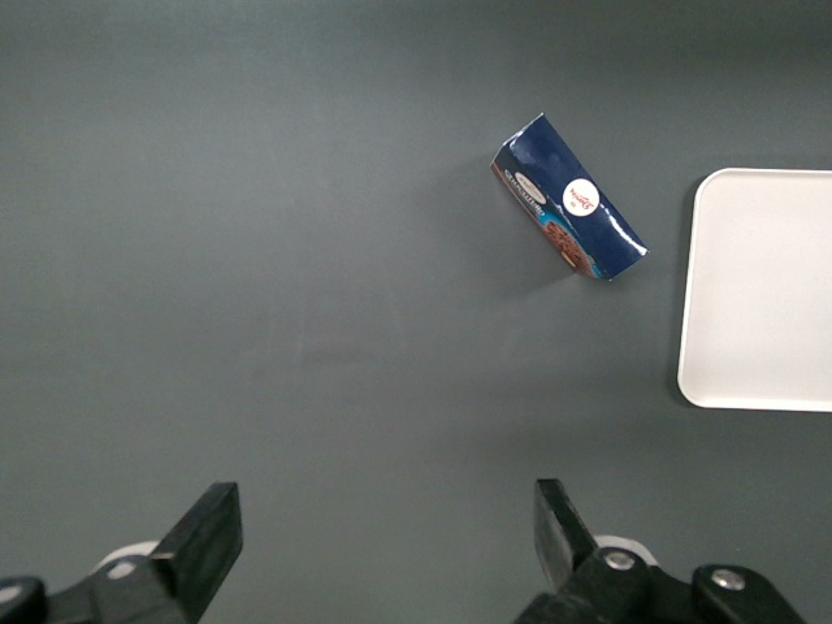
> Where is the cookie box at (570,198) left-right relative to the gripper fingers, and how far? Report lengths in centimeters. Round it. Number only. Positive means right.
+15
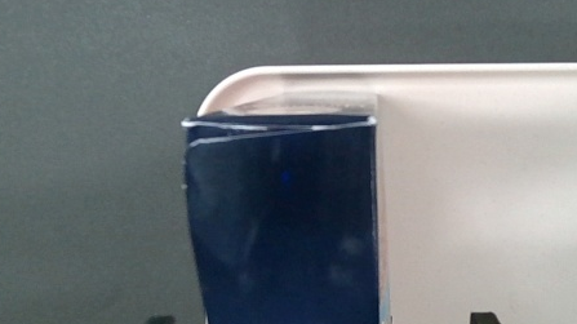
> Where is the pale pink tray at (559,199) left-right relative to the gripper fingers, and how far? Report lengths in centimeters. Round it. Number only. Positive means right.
+10
